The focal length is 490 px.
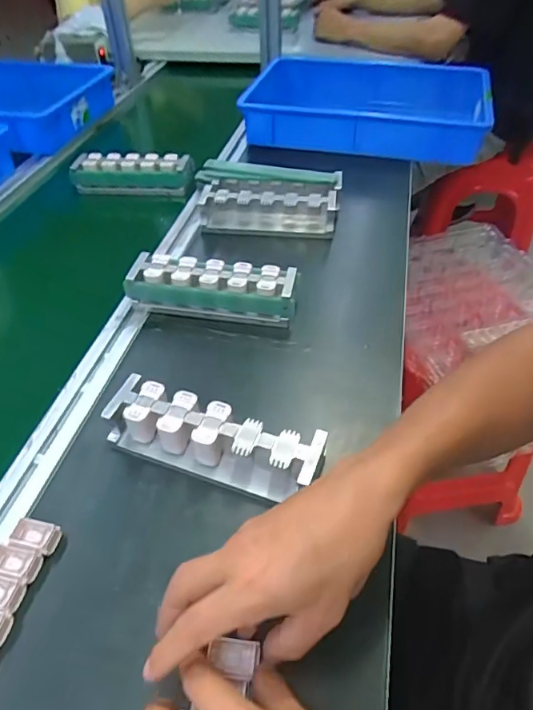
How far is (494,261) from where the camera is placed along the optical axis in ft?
3.376

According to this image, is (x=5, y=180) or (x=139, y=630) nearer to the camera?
(x=139, y=630)

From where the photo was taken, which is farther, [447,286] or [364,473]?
[447,286]

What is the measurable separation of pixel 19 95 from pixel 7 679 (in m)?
1.211

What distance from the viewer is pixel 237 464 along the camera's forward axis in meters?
0.421

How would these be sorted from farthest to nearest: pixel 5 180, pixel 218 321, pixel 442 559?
pixel 5 180 → pixel 218 321 → pixel 442 559

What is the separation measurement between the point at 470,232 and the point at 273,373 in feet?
2.505

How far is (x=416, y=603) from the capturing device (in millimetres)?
414

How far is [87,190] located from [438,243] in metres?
0.713

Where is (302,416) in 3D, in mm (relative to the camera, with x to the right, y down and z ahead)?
(38, 64, 505)

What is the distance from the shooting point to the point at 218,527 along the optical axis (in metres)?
0.394

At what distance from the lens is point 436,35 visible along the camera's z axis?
1.171 metres

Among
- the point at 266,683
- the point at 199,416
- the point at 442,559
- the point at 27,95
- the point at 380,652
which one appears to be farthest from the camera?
the point at 27,95

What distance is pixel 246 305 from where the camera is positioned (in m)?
0.548

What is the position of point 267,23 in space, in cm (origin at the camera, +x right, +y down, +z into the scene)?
(0.3, -73.6, 107.8)

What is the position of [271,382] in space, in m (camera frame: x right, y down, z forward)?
(0.006, 0.030, 0.520)

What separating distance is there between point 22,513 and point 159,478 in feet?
0.368

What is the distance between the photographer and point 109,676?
32.4 cm

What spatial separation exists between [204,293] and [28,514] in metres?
0.280

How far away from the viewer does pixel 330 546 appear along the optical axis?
0.901 ft

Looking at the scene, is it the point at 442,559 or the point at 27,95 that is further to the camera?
the point at 27,95

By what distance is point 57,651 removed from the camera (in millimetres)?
334

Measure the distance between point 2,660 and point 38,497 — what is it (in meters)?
0.123
